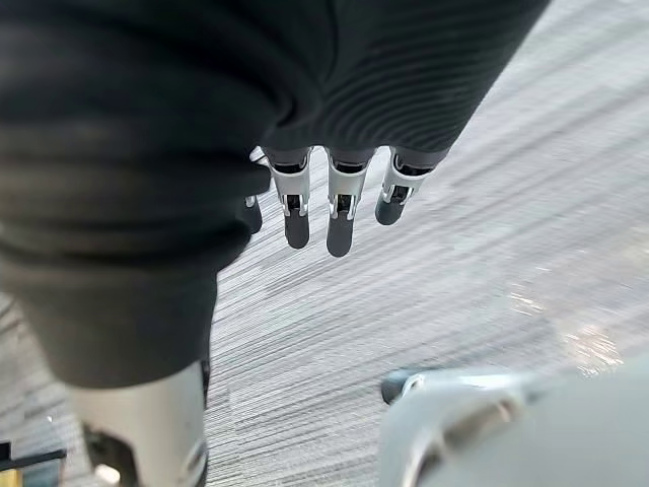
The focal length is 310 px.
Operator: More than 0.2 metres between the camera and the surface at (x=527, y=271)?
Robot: yes
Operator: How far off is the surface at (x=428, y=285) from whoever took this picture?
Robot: 0.527 metres
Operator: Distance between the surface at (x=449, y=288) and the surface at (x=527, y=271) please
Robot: 0.115 metres
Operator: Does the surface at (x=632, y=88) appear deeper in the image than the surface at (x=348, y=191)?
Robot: yes
